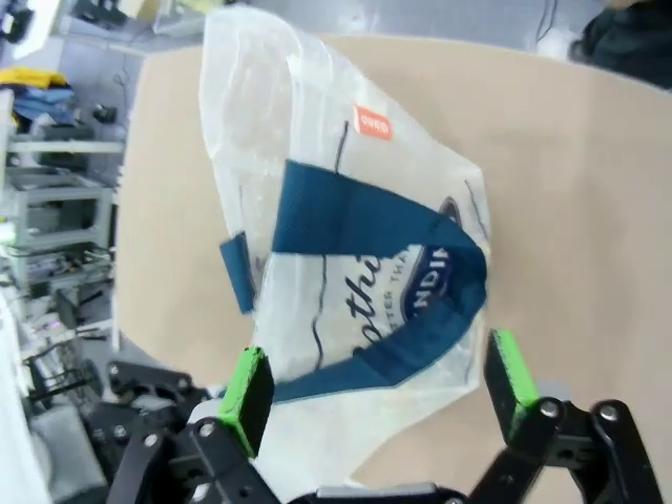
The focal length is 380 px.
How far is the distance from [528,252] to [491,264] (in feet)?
0.138

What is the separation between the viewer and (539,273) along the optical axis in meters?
0.360

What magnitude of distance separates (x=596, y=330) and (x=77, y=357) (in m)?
3.528

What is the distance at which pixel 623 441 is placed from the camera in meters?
0.070

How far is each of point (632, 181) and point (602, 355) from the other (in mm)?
184

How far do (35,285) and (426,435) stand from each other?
2587 mm

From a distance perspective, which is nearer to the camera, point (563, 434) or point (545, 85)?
point (563, 434)

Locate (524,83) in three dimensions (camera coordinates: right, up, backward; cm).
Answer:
(21.2, 19.7, -35.0)

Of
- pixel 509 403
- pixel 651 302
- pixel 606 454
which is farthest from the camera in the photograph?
pixel 651 302

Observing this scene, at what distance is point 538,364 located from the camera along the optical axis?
36.1 cm

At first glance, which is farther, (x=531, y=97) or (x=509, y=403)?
(x=531, y=97)

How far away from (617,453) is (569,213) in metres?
0.339

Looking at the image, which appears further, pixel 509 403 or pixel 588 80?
pixel 588 80

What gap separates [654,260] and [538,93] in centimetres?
21.7

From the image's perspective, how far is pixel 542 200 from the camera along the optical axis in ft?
1.164

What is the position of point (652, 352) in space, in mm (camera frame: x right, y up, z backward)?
(339, -94, -292)

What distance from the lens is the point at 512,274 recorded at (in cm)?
37.4

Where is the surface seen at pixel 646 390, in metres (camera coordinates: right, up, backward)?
(0.339, -0.136, -0.292)

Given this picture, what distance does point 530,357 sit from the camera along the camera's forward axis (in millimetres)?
365

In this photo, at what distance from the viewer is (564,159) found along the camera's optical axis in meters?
0.339

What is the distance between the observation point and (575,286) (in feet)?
1.115

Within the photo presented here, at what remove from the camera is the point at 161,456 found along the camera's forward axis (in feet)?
0.284

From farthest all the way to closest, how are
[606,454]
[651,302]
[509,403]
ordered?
[651,302]
[509,403]
[606,454]
